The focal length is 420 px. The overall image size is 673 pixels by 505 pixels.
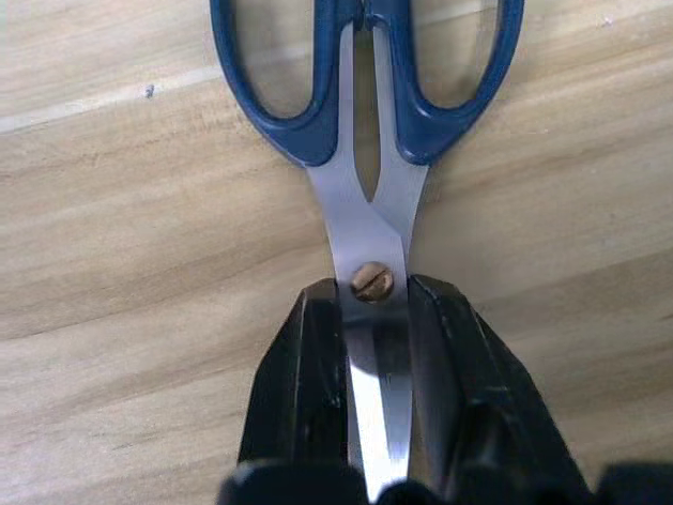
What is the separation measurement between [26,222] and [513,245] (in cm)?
13.2

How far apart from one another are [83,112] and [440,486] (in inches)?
4.99

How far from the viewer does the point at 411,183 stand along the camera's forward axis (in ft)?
0.34

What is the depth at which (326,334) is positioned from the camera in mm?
79

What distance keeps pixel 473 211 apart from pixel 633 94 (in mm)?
54

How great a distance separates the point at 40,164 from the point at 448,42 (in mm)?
117

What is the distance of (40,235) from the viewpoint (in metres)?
0.12

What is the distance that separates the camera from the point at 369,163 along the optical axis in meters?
0.11

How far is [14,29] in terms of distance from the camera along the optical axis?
0.12 meters

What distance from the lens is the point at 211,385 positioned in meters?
0.11

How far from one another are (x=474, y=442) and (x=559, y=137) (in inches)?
3.32

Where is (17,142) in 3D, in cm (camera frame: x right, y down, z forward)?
(-8.9, -3.1, 11.7)

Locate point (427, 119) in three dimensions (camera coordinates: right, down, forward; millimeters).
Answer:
(22, -32, 102)

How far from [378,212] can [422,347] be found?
1.29 inches

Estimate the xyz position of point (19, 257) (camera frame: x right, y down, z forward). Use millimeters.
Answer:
(-87, 1, 115)

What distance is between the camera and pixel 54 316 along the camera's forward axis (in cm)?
11.4

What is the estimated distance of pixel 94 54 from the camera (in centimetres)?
11.7

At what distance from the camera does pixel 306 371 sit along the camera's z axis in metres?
0.07
